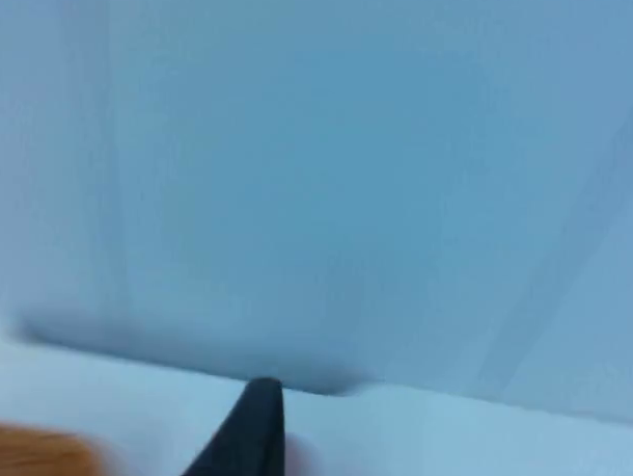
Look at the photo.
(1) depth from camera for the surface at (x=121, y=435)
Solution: 61.7 cm
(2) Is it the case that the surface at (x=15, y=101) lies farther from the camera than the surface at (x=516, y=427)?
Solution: no
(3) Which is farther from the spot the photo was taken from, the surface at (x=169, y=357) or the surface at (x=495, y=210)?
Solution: the surface at (x=169, y=357)
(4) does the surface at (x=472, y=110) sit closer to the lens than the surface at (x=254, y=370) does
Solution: yes
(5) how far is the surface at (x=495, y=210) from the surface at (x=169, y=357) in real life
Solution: 40.1 cm
